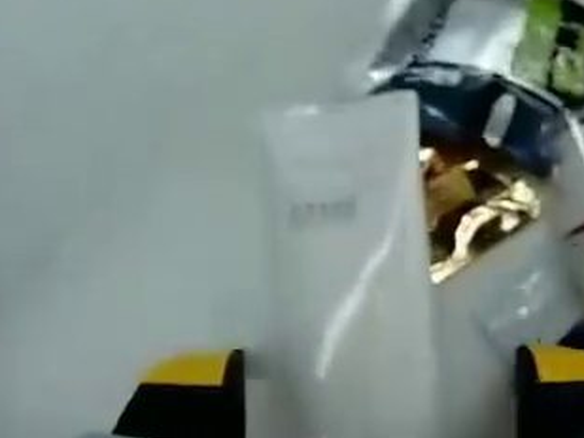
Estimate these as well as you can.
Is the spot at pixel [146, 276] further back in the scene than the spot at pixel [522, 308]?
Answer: yes
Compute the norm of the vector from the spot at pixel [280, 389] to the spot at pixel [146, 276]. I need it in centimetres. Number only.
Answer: 6.7
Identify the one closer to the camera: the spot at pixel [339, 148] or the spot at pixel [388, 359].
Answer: spot at pixel [388, 359]
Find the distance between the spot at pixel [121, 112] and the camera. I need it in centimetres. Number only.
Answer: 17.7
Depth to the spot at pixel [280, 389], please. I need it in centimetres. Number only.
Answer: 13.2
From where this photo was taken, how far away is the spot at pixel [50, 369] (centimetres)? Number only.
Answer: 14.8
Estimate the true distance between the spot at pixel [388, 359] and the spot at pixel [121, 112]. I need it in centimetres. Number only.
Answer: 15.7
